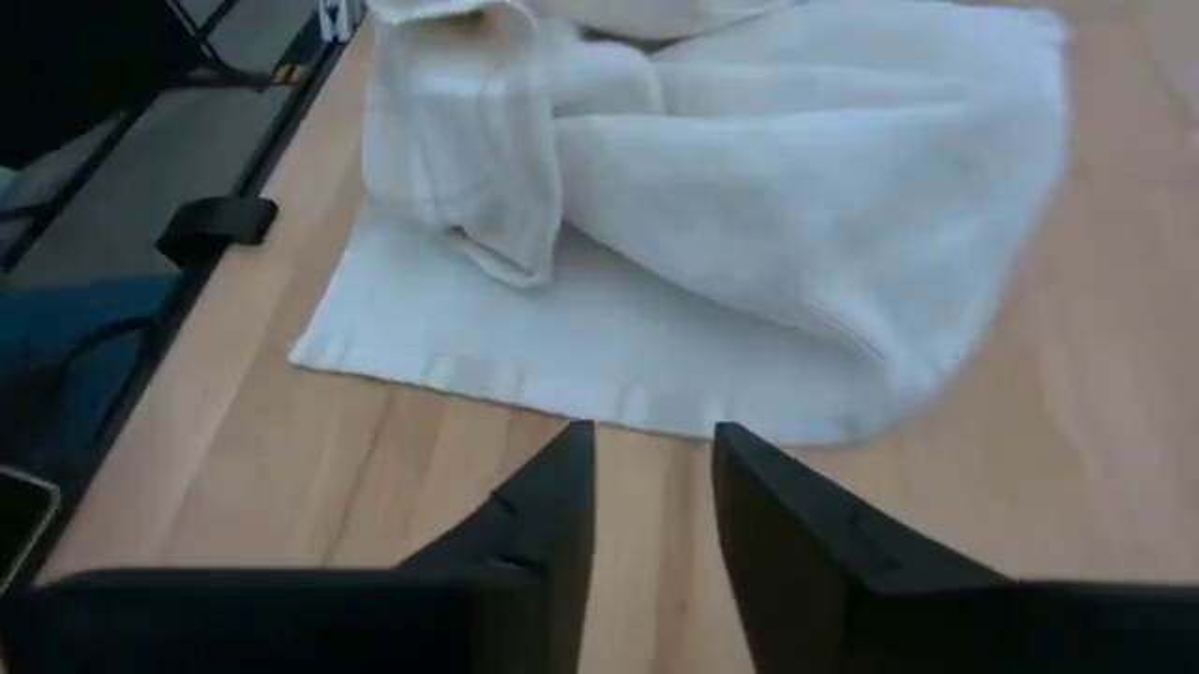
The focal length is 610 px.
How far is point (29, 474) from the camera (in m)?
0.215
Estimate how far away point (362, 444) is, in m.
0.223
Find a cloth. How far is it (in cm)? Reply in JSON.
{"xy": [810, 160], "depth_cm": 18.0}
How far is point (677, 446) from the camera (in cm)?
20.3
